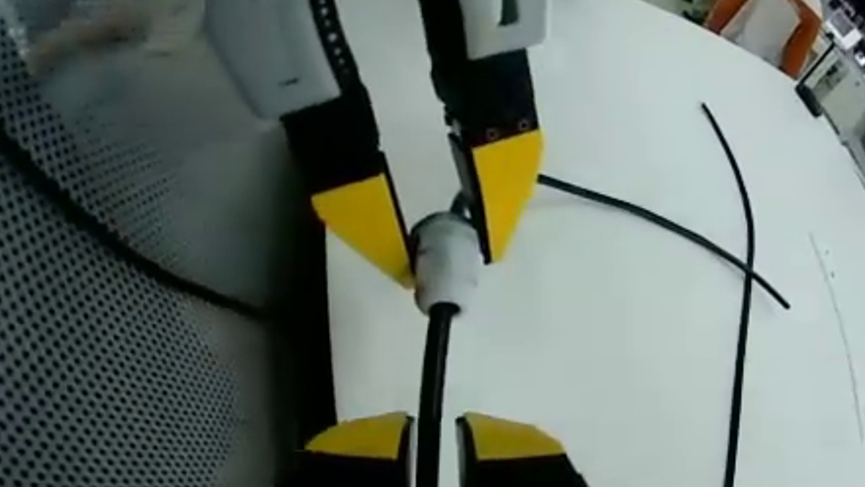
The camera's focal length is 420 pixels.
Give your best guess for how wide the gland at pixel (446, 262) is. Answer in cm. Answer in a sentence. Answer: In reality, the gland at pixel (446, 262) is 2.0 centimeters wide.
